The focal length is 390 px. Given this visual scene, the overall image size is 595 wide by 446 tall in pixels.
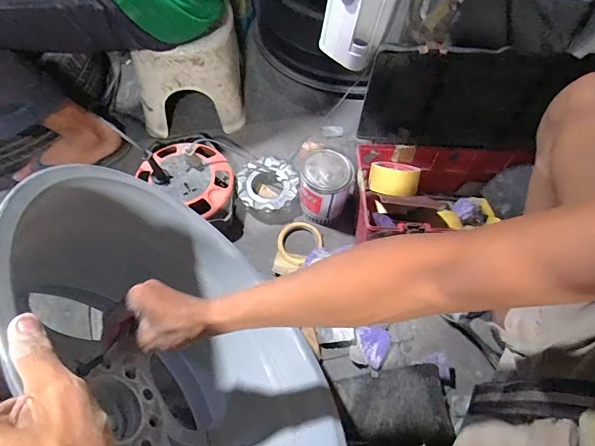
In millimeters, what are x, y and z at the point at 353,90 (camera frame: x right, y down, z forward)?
(144, -337, 1001)

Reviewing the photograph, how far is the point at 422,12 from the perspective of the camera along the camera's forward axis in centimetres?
59.2

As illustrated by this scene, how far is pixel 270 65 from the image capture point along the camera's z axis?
41.10 inches

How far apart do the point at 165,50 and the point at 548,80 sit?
0.69 meters

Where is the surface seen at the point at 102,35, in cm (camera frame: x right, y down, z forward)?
(-32.1, -31.0, 64.7)

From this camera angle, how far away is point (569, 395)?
37.5cm

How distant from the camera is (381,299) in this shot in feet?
1.23

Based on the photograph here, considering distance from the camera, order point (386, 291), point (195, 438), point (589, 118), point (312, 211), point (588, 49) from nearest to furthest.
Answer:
1. point (386, 291)
2. point (589, 118)
3. point (195, 438)
4. point (312, 211)
5. point (588, 49)

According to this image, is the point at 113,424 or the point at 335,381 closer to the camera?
the point at 113,424

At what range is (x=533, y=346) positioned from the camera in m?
0.47

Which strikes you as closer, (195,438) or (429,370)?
(195,438)

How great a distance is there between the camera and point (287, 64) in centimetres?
102.2

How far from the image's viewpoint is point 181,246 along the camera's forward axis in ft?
1.99

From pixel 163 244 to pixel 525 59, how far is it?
636 mm

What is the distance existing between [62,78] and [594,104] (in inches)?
35.18

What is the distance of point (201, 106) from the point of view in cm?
91.9

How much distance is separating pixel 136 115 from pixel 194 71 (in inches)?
9.28

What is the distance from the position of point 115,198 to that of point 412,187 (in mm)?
495

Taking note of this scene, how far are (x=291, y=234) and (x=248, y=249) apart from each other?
0.10 meters

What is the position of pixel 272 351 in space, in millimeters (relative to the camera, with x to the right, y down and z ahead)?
(-38, 196, 597)

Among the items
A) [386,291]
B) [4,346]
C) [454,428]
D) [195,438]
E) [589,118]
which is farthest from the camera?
[454,428]

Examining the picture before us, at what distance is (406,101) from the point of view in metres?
0.70

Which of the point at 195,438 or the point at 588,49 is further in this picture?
the point at 588,49
